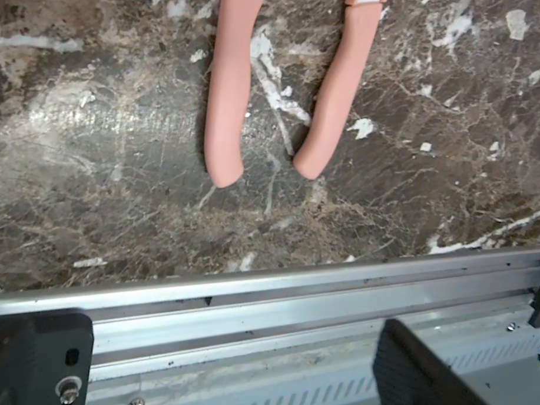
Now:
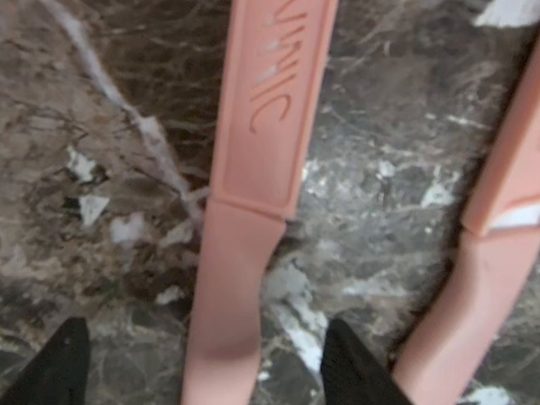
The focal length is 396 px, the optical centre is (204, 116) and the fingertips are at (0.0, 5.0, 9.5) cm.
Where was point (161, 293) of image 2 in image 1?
[192, 54]
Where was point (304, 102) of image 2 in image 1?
out of view
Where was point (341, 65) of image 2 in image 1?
out of view
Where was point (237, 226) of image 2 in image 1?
out of view
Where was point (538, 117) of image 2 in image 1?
out of view
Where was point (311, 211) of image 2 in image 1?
out of view
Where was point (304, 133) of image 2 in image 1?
out of view
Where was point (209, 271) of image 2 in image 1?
[224, 28]
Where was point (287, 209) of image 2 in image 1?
out of view
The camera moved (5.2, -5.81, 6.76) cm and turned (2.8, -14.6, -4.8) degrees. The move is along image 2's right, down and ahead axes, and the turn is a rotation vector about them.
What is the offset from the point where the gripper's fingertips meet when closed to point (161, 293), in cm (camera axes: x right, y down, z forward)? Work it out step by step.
Same point in image 1: (192, 54)
Lens distortion: small, but non-square pixels can throw off triangulation
Estimated depth ~ 10.1 cm
Right of the camera ~ -1.1 cm
Down from the camera ~ 4.2 cm
Offset = (right, down, depth) - fingertips = (-1.1, 4.2, 10.1) - (0.0, 5.0, 9.5) = (-1.1, -0.8, 0.6) cm
Would the fingertips close on that exact spot? maybe
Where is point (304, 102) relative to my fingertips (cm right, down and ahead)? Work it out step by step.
Same point in image 1: out of view, so can't triangulate
Estimated depth ~ 8.1 cm
Right of the camera = (x - centre x) * depth / focal length = (304 - 204) * 8.1 / 396 = 2.0 cm
Down from the camera = (y - centre y) * depth / focal length = (102 - 116) * 8.1 / 396 = -0.3 cm
Offset = (right, down, depth) - fingertips = (2.0, -0.3, 8.1) - (0.0, 5.0, 9.5) = (2.0, -5.3, -1.4) cm
Would the fingertips close on that exact spot? no
